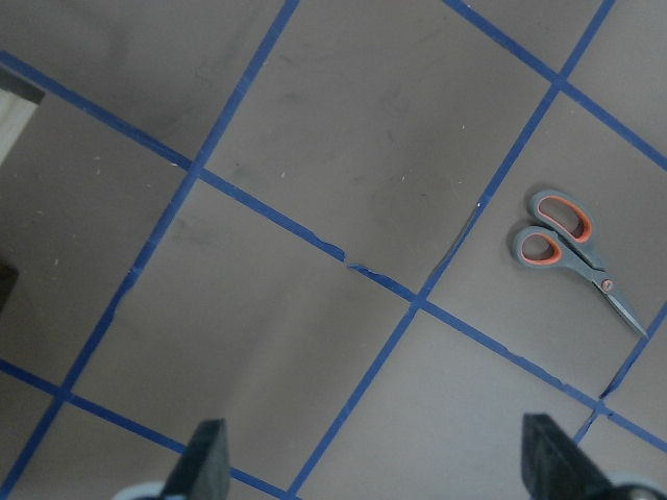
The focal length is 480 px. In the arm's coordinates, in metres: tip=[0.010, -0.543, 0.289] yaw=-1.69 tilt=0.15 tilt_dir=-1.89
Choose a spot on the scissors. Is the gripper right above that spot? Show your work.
Scissors: at (573, 250)
Where the gripper would land: (306, 273)
Error right in the image ≈ 0.260 m
Error up in the image ≈ 0.012 m
Image right, in the arm's axes = (cos(yaw), sin(yaw)) = (cos(-1.69), sin(-1.69)) = (-0.119, -0.993)
Image up, in the arm's axes = (-sin(yaw), cos(yaw)) = (0.993, -0.119)
Move = error right × image right + error up × image up = 0.260 × (-0.119, -0.993) + 0.012 × (0.993, -0.119) = (-0.019, -0.260) m
New position = tip + move = (0.010, -0.543) + (-0.019, -0.260) = (-0.009, -0.803) m
Distance to move = √((-0.019)² + (-0.260)²) = 0.261 m
Lined up (within 0.02 m)? 0.261 ≥ 0.02, so no
